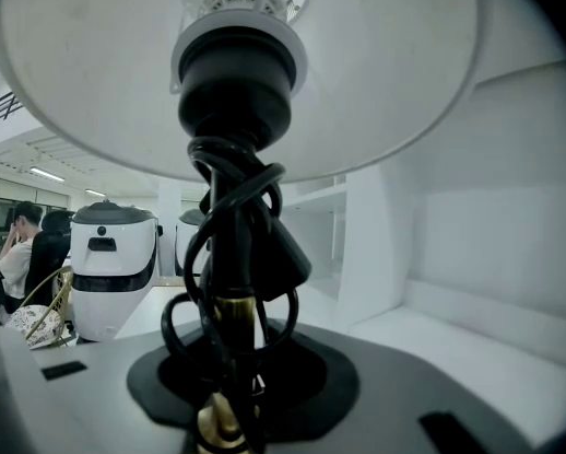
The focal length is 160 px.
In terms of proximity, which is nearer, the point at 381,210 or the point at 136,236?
the point at 381,210

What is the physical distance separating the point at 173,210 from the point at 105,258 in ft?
2.983

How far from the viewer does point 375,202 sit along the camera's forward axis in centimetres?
30.6

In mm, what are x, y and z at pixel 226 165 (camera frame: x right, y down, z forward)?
(-24, -27, 68)

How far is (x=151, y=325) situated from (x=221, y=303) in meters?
0.272

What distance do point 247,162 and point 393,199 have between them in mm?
368

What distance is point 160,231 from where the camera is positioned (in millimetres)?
1186

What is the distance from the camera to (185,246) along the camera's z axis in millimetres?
881

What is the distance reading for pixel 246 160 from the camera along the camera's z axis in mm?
72

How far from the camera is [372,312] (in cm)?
31.0

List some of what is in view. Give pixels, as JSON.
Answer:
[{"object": "black socket", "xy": [236, 82]}, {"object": "black cord", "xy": [273, 257]}]

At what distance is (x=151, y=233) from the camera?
0.852 metres

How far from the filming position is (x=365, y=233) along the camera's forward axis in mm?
296

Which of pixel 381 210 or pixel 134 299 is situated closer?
pixel 381 210

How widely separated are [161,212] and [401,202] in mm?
1739

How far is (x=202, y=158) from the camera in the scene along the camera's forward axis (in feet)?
0.219

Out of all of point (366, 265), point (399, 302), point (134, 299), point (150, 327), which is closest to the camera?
point (150, 327)

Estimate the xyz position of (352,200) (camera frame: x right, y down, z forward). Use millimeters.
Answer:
(121, -46, 283)
